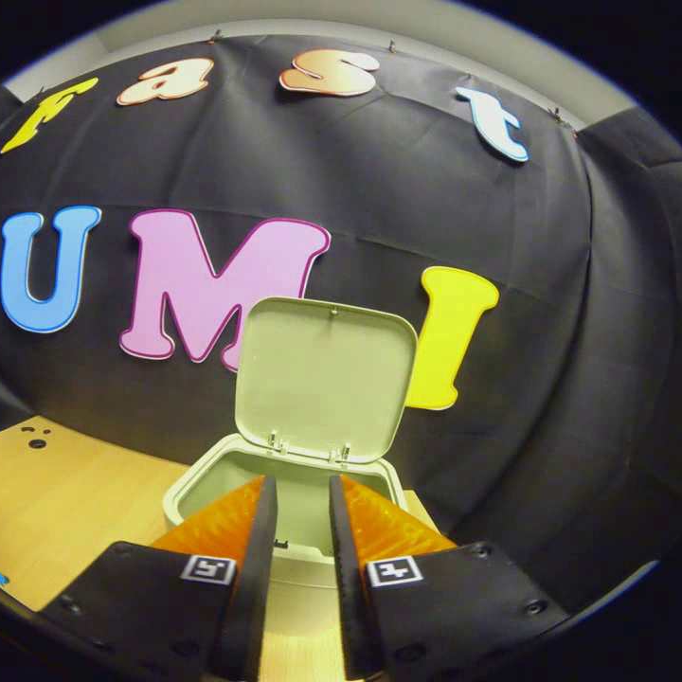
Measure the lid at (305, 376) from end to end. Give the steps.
Physical size ≈ 18.8 cm
Edge pixels: (238, 365), (405, 394)
Size in pixels = sqrt((405 - 238)^2 + (394 - 365)^2) = 169 px
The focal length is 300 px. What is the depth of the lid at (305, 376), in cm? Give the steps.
Depth = focal length * physical size / size in pixels = 300 * 18.8 / 169 = 33.4 cm
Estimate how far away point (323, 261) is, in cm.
46.0
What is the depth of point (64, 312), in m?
0.46
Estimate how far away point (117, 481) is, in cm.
51.5
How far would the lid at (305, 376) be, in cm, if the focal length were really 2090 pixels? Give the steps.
Depth = focal length * physical size / size in pixels = 2090 * 18.8 / 169 = 232.5 cm
